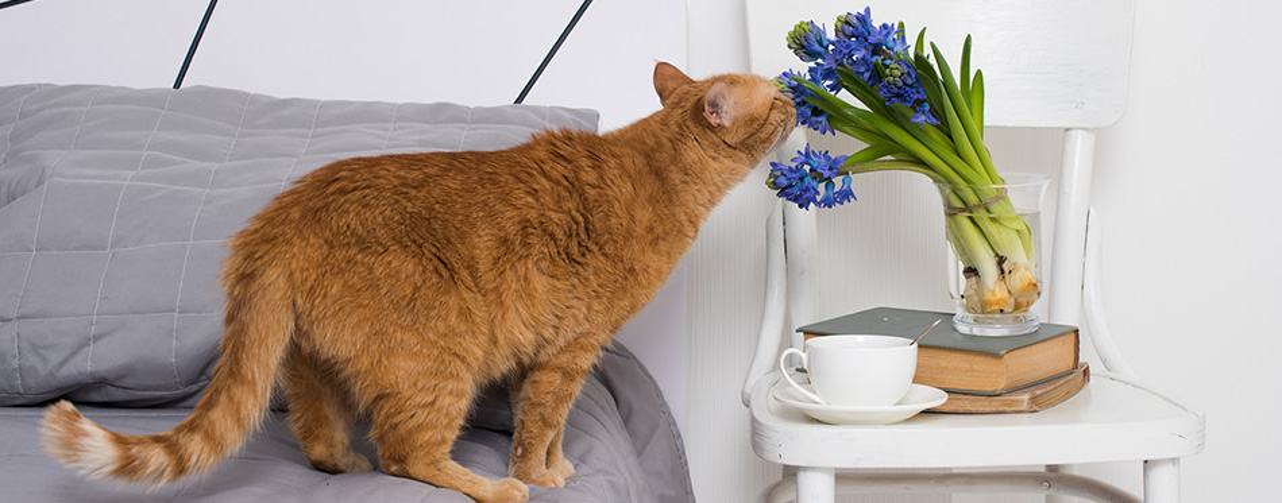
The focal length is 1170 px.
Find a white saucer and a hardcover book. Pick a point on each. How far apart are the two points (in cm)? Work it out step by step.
White saucer: at (864, 414), depth ~ 93.2 cm
Hardcover book: at (965, 351), depth ~ 98.8 cm
Gap in the image plane ~ 10.7 cm
Depth gap = 98.8 - 93.2 = 5.6 cm
Distance = sqrt(gap in the image plane**2 + depth gap**2) = sqrt(10.7**2 + 5.6**2) = 12.1 cm
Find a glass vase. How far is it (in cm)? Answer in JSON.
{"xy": [995, 254], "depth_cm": 107.8}
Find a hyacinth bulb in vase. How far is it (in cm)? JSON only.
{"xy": [918, 143], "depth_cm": 108.5}
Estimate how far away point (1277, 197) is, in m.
1.478
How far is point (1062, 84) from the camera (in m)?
1.300
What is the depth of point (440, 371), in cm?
96.4
